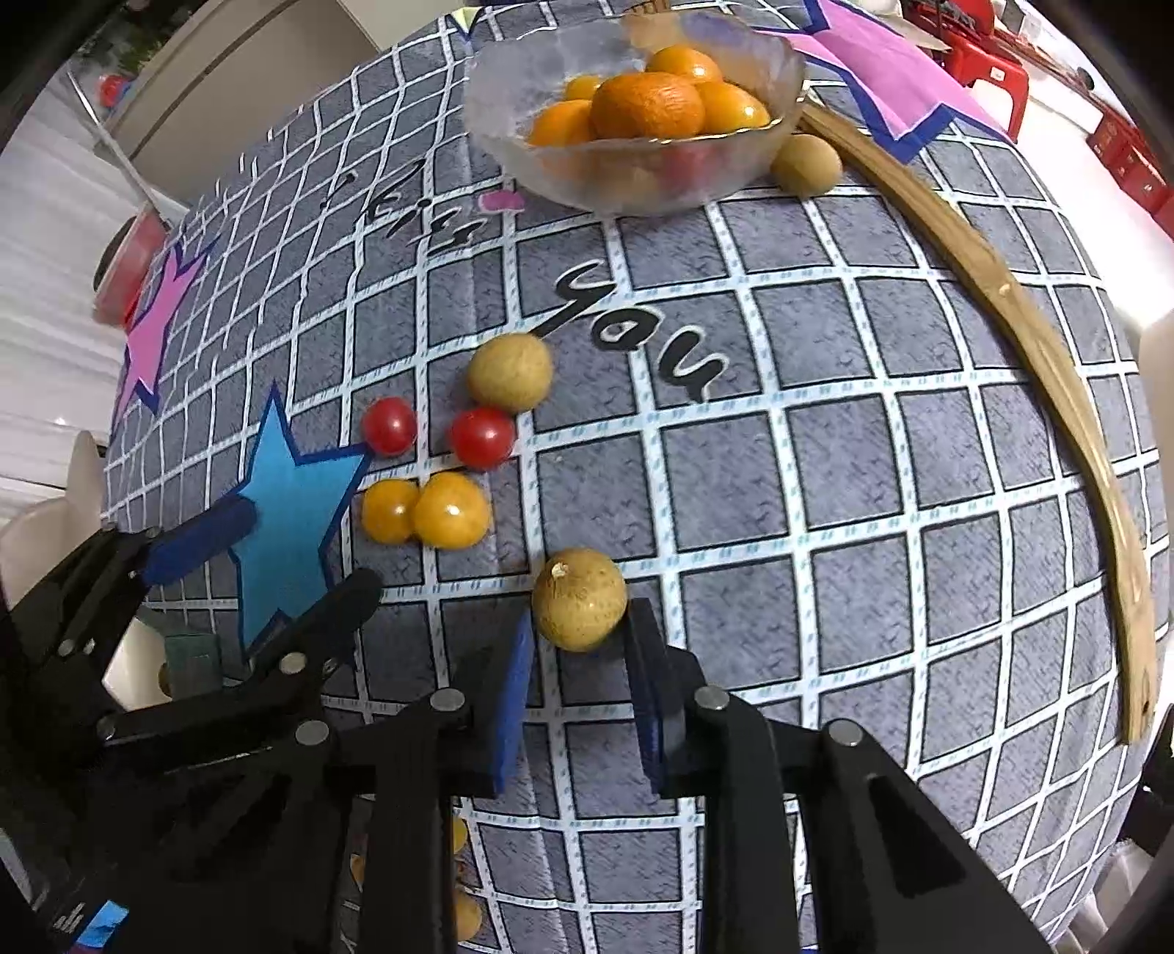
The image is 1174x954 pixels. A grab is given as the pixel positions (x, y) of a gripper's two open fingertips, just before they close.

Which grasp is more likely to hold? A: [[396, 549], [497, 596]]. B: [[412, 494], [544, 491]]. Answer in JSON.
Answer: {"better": "B", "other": "slips"}

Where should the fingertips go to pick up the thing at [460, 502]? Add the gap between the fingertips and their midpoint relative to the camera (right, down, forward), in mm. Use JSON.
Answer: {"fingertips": [[437, 429], [544, 465]], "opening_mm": 41, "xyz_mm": [-28, -17, 140]}

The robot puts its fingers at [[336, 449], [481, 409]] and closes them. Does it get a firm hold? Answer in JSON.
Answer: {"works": false, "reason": "blocked"}

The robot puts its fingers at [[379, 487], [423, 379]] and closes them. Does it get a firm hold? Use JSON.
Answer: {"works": true}

